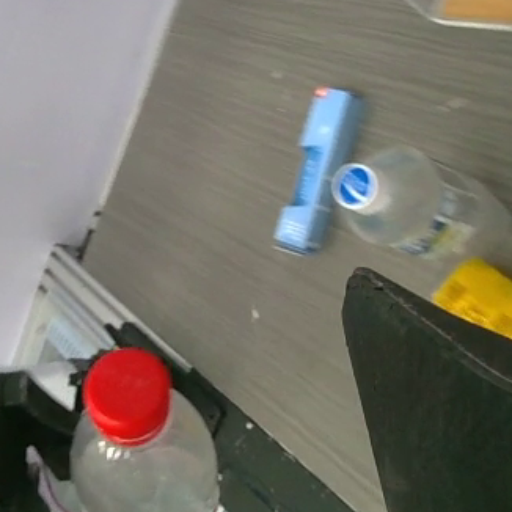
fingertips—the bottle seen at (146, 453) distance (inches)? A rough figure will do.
5in.
